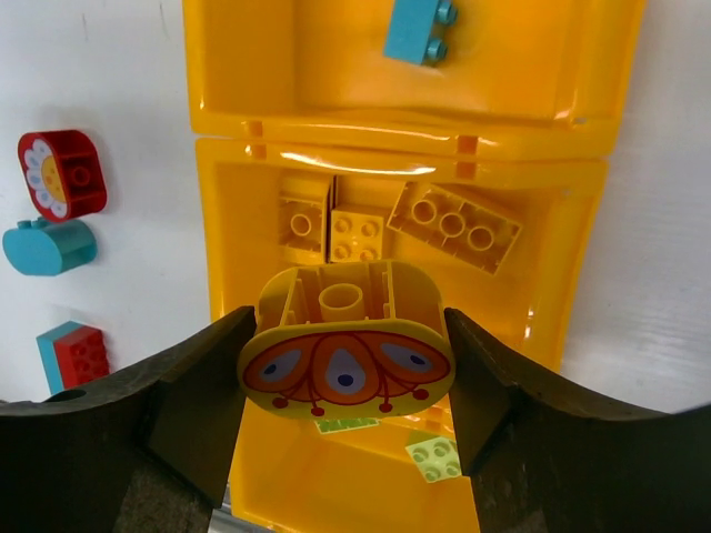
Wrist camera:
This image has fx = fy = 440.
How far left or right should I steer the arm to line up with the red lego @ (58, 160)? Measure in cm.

20.4 cm left

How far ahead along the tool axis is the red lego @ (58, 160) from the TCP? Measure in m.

0.159 m

